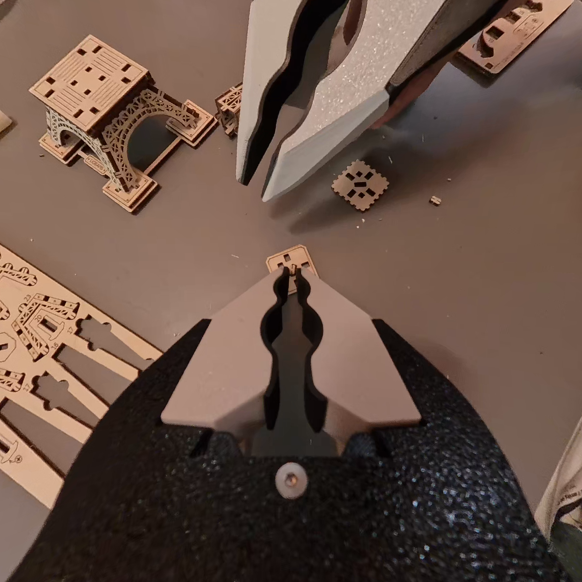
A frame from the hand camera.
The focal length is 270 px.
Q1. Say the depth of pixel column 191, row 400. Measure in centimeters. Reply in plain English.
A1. The depth is 6.8cm.

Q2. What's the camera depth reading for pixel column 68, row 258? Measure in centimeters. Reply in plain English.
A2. The camera is 16.4cm from pixel column 68, row 258.

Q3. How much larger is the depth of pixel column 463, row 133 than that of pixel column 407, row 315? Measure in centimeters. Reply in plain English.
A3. Roughly 2.5cm farther from the camera.

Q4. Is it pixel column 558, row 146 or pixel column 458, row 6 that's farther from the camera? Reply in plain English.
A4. The more distant is pixel column 558, row 146.

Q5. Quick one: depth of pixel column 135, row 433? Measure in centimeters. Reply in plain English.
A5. Depth: 6.1cm.

